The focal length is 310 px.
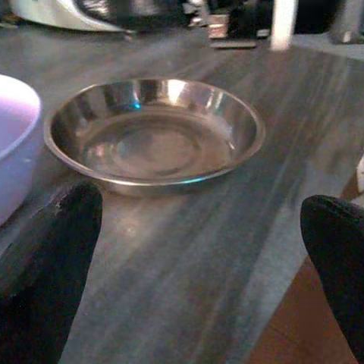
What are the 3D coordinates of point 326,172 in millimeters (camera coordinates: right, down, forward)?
(113, -7, 240)

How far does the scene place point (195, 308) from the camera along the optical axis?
151 mm

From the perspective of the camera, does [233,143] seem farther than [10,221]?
Yes

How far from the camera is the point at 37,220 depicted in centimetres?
7.4

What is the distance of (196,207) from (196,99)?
4.59 inches

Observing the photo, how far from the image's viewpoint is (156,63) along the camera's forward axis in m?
0.404

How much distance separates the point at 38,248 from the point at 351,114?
0.339 m

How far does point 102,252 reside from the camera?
6.77 inches

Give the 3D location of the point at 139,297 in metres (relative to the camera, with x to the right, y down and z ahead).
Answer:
(-0.021, 0.058, 0.153)

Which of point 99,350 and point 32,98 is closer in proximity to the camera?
point 99,350

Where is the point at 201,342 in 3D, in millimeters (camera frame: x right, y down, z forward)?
(9, 73, 139)

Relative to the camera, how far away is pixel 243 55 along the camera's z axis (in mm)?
444

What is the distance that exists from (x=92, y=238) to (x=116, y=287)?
2.92 inches

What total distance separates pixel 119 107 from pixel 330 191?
0.186 metres

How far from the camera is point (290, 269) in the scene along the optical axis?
0.172 meters

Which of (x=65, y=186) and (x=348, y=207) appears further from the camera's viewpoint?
(x=65, y=186)

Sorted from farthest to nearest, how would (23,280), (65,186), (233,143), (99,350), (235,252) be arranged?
1. (233,143)
2. (65,186)
3. (235,252)
4. (99,350)
5. (23,280)

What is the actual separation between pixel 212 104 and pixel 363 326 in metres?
0.226

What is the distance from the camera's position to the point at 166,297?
0.507 ft

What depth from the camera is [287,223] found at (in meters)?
0.197

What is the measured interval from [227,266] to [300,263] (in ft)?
0.140

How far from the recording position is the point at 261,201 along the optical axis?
21.1 centimetres

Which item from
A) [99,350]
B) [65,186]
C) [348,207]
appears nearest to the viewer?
[348,207]
